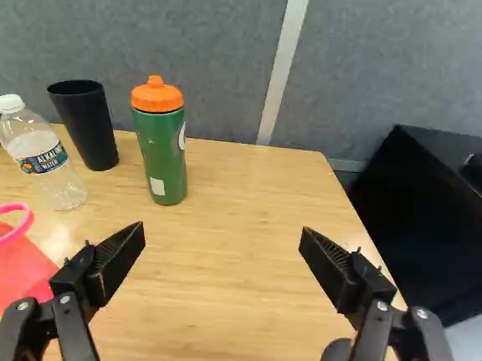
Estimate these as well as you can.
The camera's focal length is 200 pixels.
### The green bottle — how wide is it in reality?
Best guess: 0.069m.

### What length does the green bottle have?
My estimate is 0.215m.

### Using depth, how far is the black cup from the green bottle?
Estimated: 0.180m.

